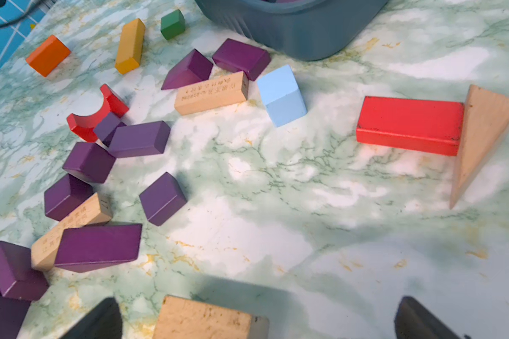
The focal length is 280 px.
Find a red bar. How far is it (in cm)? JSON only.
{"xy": [408, 124], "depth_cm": 18.6}
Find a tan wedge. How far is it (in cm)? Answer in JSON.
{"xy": [484, 131], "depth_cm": 15.3}
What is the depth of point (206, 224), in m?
0.218
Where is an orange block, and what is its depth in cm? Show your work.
Pixel: (47, 56)
Endpoints: (34, 69), (62, 42)
Apparent span = √((62 − 34)² + (69 − 42)²) = 39 px
True span ≈ 6.0 cm
Distance from the camera = focal length × true span ÷ apparent span = 280 × 6.0 ÷ 39 = 43.1 cm
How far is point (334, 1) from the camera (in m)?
0.205
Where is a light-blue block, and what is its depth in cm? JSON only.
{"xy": [281, 94], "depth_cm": 21.8}
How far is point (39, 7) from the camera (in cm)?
68.0
